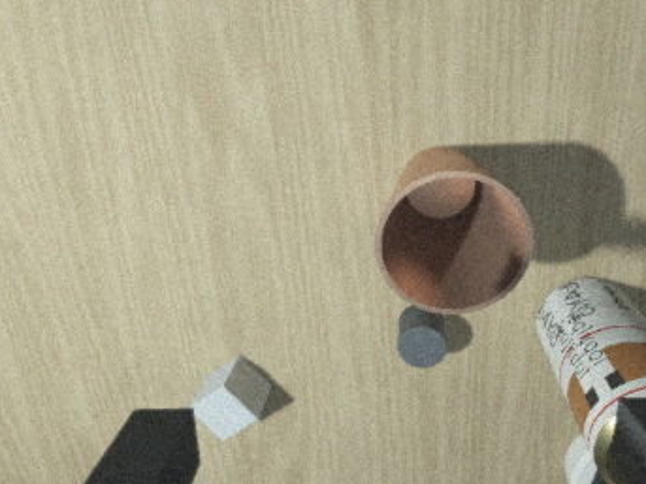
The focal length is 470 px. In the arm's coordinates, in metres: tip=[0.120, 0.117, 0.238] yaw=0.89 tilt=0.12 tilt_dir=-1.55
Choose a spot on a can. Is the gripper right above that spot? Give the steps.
Can: pixel (613, 366)
Going straight down, the gripper lands at: (408, 176)
Offset right in the picture ≈ 0.109 m
Offset up in the picture ≈ -0.076 m
Picture right, in the arm's axes = (cos(yaw), sin(yaw)) = (cos(0.89), sin(0.89)) = (0.629, 0.777)
Picture up, in the arm's axes = (-sin(yaw), cos(yaw)) = (-0.777, 0.629)
Move = offset right * picture right + offset up * picture up = 0.109 * (0.629, 0.777) + (-0.076) * (-0.777, 0.629) = (0.128, 0.037) m
New position = tip + move = (0.120, 0.117) + (0.128, 0.037) = (0.248, 0.154) m
Distance to move = sqrt(0.128^2 + 0.037^2) = 0.133 m
Lined up (within 0.02 m)? 0.133 >= 0.02, so no
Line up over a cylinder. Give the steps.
Cylinder: pixel (420, 338)
Going straight down, the gripper lands at: (408, 176)
Offset right in the picture ≈ 0.010 m
Offset up in the picture ≈ -0.105 m
Picture right, in the arm's axes = (cos(yaw), sin(yaw)) = (cos(0.89), sin(0.89)) = (0.629, 0.777)
Picture up, in the arm's axes = (-sin(yaw), cos(yaw)) = (-0.777, 0.629)
Move = offset right * picture right + offset up * picture up = 0.010 * (0.629, 0.777) + (-0.105) * (-0.777, 0.629) = (0.088, -0.058) m
New position = tip + move = (0.120, 0.117) + (0.088, -0.058) = (0.208, 0.059) m
Distance to move = sqrt(0.088^2 + (-0.058)^2) = 0.105 m
Lined up before moving (within 0.02 m)? 0.105 >= 0.02, so no
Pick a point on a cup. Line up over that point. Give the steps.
Cup: pixel (452, 234)
Going straight down, the gripper lands at: (408, 176)
Offset right in the picture ≈ 0.028 m
Offset up in the picture ≈ -0.030 m
Picture right, in the arm's axes = (cos(yaw), sin(yaw)) = (cos(0.89), sin(0.89)) = (0.629, 0.777)
Picture up, in the arm's axes = (-sin(yaw), cos(yaw)) = (-0.777, 0.629)
Move = offset right * picture right + offset up * picture up = 0.028 * (0.629, 0.777) + (-0.030) * (-0.777, 0.629) = (0.041, 0.003) m
New position = tip + move = (0.120, 0.117) + (0.041, 0.003) = (0.161, 0.120) m
Distance to move = sqrt(0.041^2 + 0.003^2) = 0.041 m
Lined up before moving (within 0.02 m)? 0.041 >= 0.02, so no
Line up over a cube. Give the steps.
Cube: pixel (230, 398)
Going straight down, the gripper lands at: (408, 176)
Offset right in the picture ≈ -0.125 m
Offset up in the picture ≈ -0.159 m
Picture right, in the arm's axes = (cos(yaw), sin(yaw)) = (cos(0.89), sin(0.89)) = (0.629, 0.777)
Picture up, in the arm's axes = (-sin(yaw), cos(yaw)) = (-0.777, 0.629)
Move = offset right * picture right + offset up * picture up = -0.125 * (0.629, 0.777) + (-0.159) * (-0.777, 0.629) = (0.045, -0.197) m
New position = tip + move = (0.120, 0.117) + (0.045, -0.197) = (0.165, -0.080) m
Distance to move = sqrt(0.045^2 + (-0.197)^2) = 0.202 m
Lined up before moving (within 0.02 m)? 0.202 >= 0.02, so no
